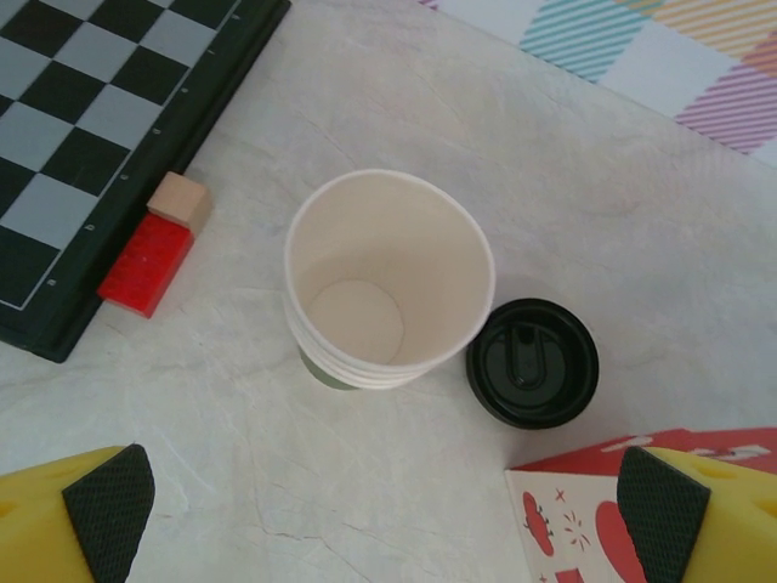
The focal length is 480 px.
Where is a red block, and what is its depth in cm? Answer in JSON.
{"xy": [147, 260], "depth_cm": 31.2}
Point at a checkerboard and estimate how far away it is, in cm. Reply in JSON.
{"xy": [74, 147], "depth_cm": 30.4}
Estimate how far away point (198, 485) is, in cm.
29.4
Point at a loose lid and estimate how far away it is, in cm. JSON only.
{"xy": [532, 362], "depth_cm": 34.3}
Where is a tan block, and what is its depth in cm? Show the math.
Pixel: (180, 199)
Endpoints: (158, 188), (208, 215)
Span in pixels = sqrt((208 - 158)^2 + (215 - 188)^2) = 57 px
Physical span ≈ 3.7 cm
Distance = focal length * physical span / span in pixels = 480 * 3.7 / 57 = 31.2 cm
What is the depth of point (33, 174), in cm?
29.4
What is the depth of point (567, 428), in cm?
35.3
